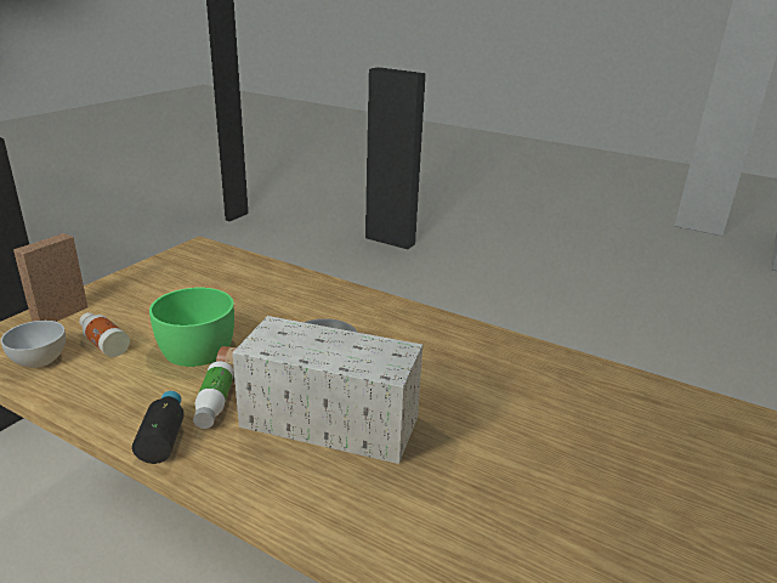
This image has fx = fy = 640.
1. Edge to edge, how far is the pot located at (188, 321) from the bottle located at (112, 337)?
approximately 1.9 inches
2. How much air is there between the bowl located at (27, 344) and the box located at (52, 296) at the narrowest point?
approximately 2.6 inches
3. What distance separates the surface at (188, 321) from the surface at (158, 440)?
approximately 13.9 inches
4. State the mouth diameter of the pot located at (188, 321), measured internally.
approximately 5.2 inches
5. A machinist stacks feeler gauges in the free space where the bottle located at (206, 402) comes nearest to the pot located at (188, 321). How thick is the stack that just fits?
approximately 1.8 inches
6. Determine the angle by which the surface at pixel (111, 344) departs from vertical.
approximately 1°
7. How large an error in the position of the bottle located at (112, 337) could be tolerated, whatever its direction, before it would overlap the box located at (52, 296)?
approximately 3.1 inches
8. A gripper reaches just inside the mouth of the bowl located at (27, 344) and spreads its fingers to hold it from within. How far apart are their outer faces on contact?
approximately 3.6 inches
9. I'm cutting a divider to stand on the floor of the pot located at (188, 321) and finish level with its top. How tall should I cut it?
approximately 3.3 inches
